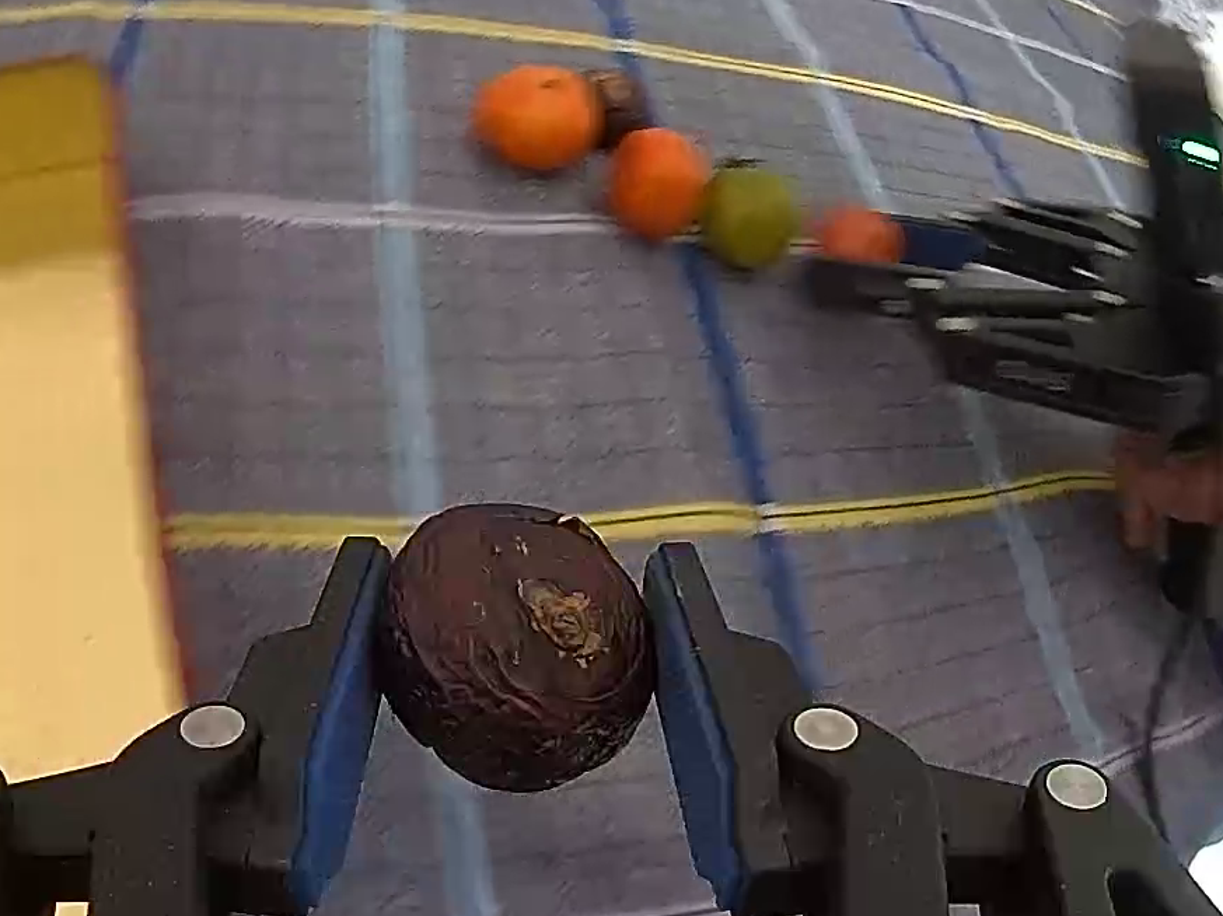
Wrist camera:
Q: I'm wondering whether the small orange at <661, 171> is less wide than 6 centimeters. Answer yes or no.
A: Yes.
Q: what's the real distance the small orange at <661, 171> to the green fruit at <747, 221>
A: About 3 centimeters.
Q: Estimate the distance between the camera and the dark brown fruit at <513, 632>.
A: About 10 centimeters.
